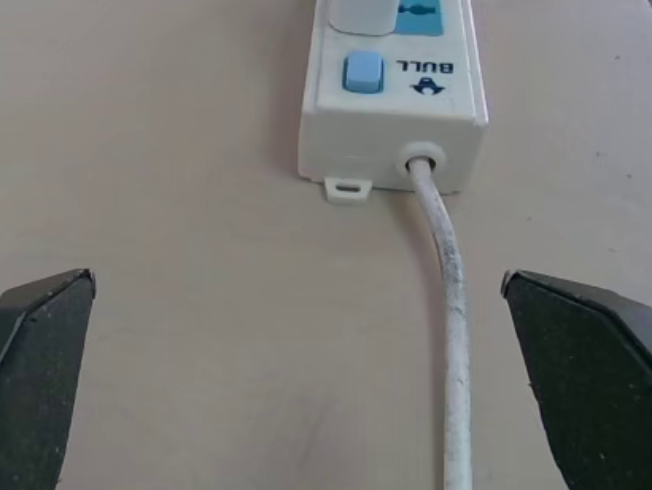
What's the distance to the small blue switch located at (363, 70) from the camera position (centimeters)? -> It's 19.6 cm away.
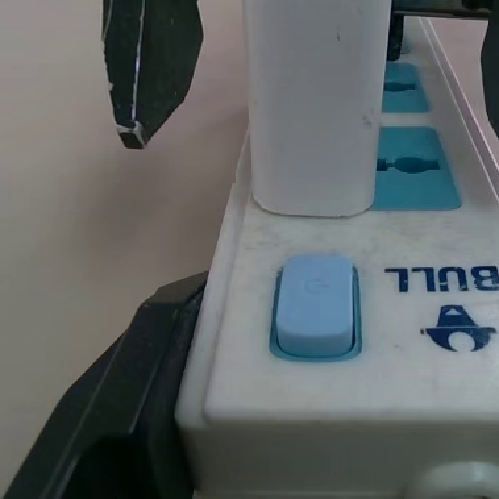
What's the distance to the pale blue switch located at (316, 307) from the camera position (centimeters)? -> It's 7.4 cm away.
